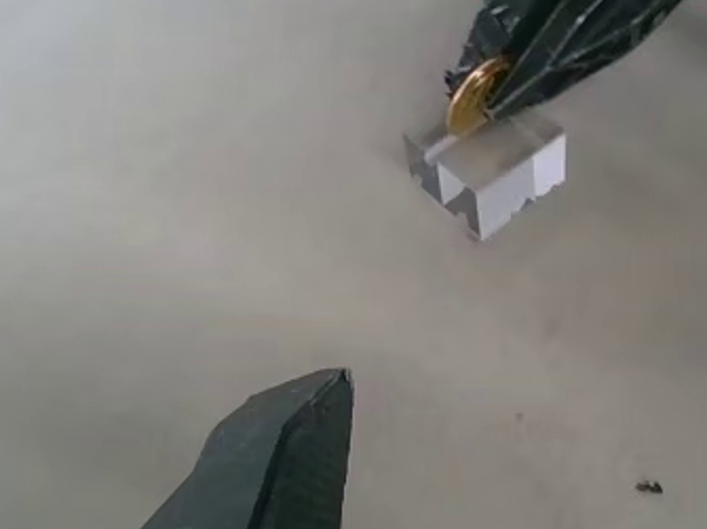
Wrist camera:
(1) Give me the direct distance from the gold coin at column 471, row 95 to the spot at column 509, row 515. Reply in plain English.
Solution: Straight-line distance, the gold coin at column 471, row 95 to the spot at column 509, row 515: 10.3 centimeters.
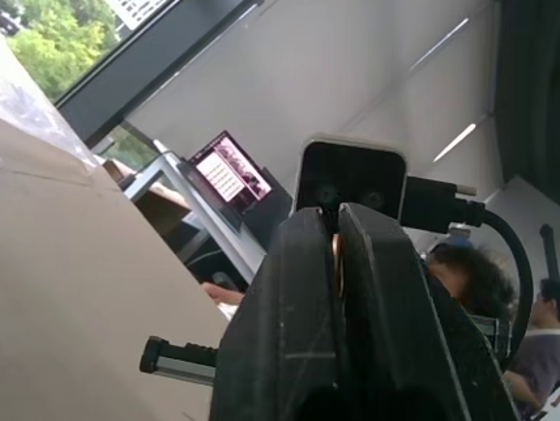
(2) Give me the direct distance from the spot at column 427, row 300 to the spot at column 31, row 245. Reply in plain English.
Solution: Straight-line distance, the spot at column 427, row 300 to the spot at column 31, row 245: 39.9 centimeters.
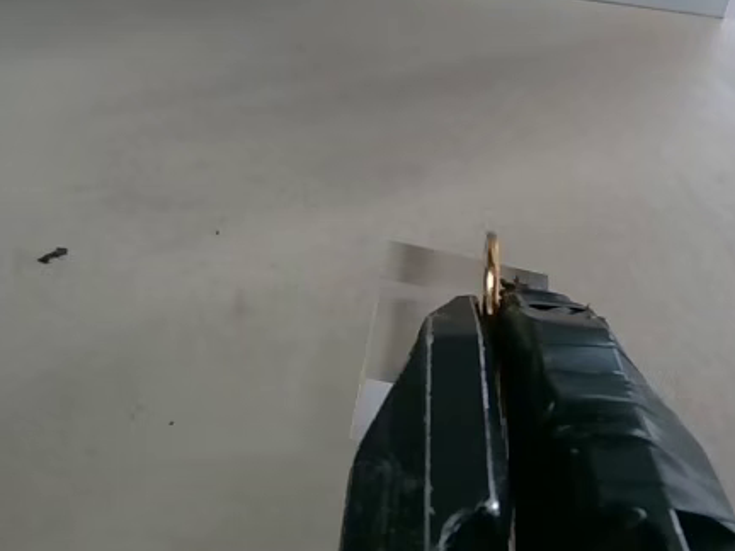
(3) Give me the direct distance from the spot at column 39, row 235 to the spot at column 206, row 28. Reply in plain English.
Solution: Straight-line distance, the spot at column 39, row 235 to the spot at column 206, row 28: 10.5 centimeters.
